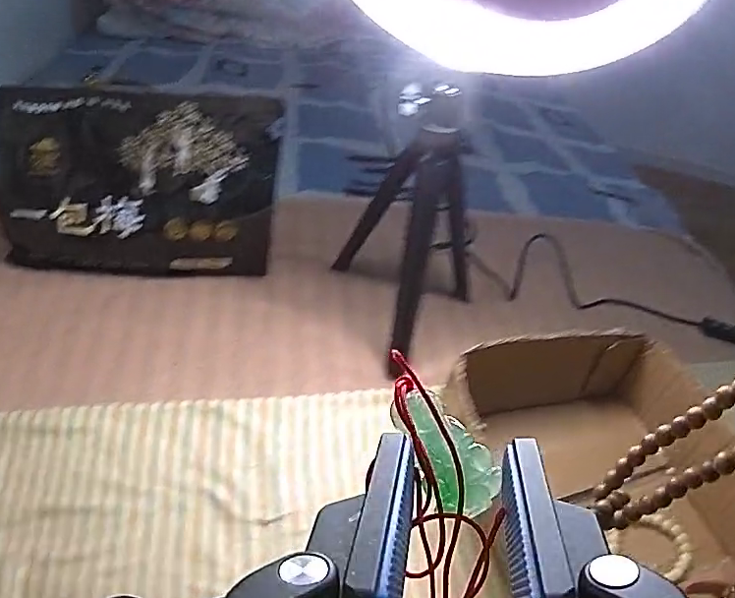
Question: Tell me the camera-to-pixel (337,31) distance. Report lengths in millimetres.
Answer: 1075 mm

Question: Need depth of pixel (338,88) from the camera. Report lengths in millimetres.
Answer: 937 mm

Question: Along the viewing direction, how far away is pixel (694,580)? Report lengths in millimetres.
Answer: 307 mm

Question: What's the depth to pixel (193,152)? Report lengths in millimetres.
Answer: 432 mm

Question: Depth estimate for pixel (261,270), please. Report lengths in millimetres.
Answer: 499 mm

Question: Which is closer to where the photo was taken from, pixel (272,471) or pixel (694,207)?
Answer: pixel (272,471)

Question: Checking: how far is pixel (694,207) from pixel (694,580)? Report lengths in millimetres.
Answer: 1674 mm

